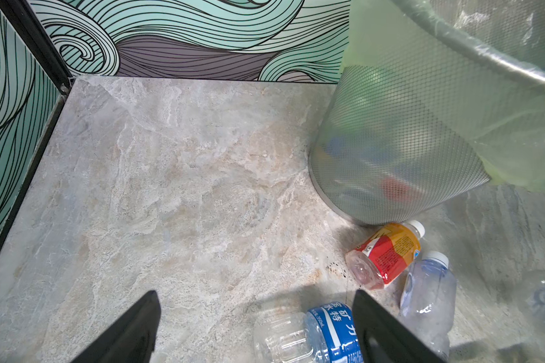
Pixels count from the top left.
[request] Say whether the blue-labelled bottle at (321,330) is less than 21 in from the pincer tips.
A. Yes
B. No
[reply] A
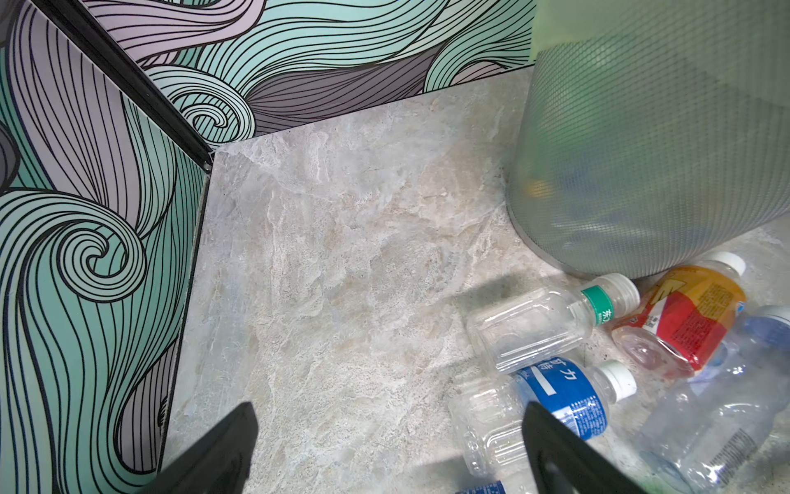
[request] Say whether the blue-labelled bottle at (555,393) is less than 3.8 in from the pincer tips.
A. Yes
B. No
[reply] B
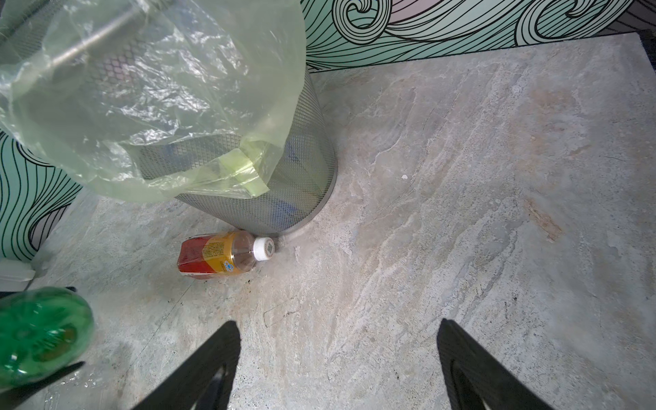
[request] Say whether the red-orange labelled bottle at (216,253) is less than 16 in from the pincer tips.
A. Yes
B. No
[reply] A
